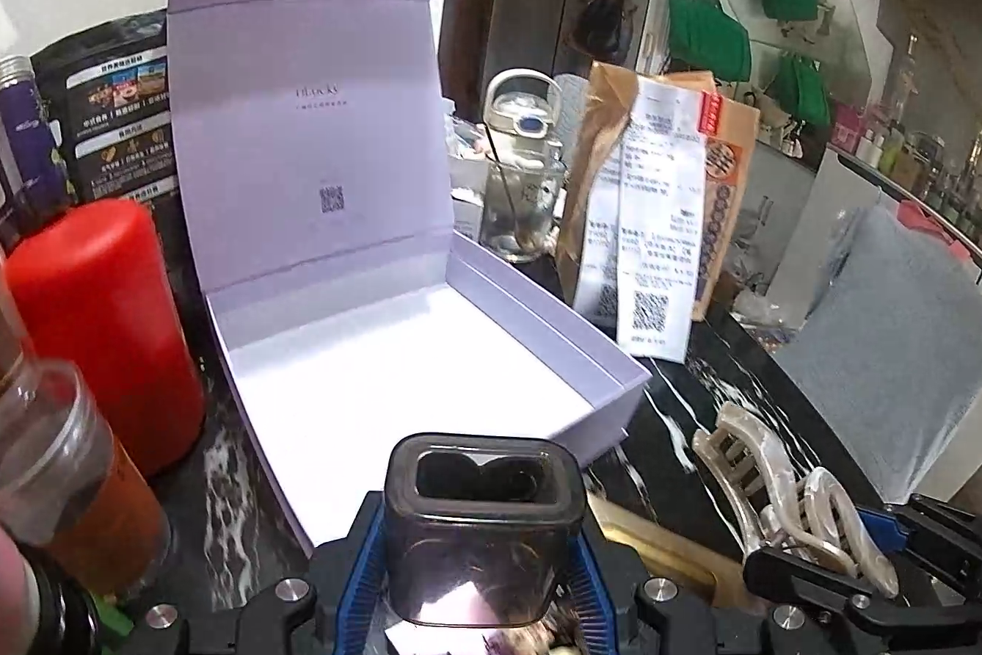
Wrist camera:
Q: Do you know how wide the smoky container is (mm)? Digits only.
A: 41
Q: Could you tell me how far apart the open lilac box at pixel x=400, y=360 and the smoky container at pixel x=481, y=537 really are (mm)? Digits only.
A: 253
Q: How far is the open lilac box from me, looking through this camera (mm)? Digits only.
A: 331
